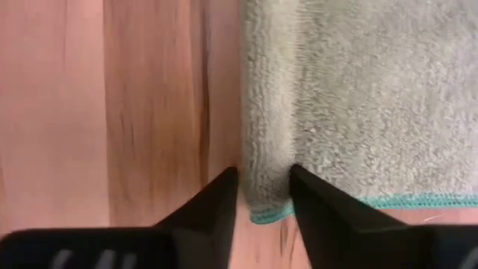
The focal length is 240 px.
Query: What side-to-side motion aligns the claw with the teal-stitched hem at pixel (426, 200)? No need to be exact.
Result: Right 72 millimeters.
Query: How far away from the viewer does the teal-stitched hem at pixel (426, 200) sit? No need to be exact.
Result: About 109 millimeters.
